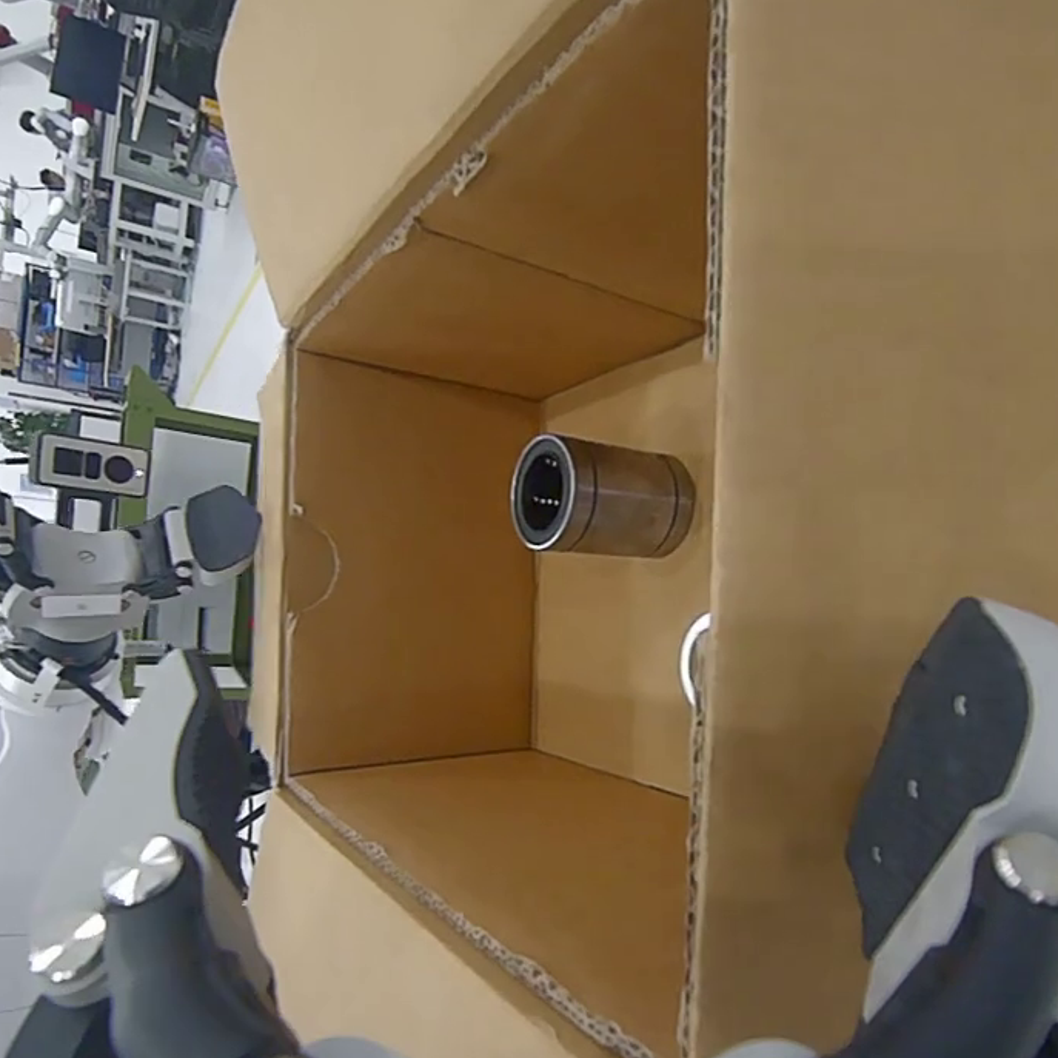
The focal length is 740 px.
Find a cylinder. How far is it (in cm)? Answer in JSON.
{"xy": [587, 496], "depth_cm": 31.3}
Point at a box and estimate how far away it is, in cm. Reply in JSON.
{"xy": [943, 220], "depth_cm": 12.4}
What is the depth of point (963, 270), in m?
0.12
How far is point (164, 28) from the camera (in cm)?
337.4
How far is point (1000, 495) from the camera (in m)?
0.13
